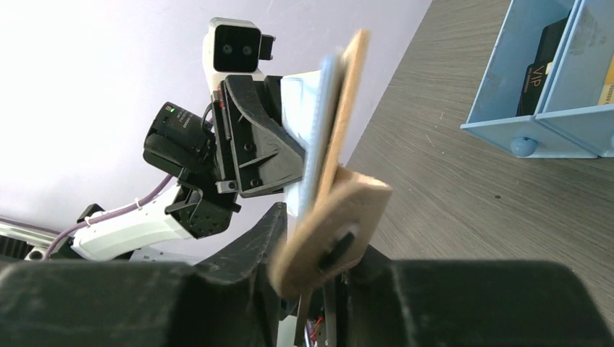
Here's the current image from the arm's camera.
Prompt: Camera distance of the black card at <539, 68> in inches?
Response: approx. 11.7 inches

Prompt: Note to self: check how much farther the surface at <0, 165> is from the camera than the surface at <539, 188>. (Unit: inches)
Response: approx. 15.6 inches

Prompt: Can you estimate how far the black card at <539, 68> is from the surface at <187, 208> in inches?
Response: approx. 15.6 inches

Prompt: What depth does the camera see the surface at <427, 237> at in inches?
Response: approx. 15.6 inches

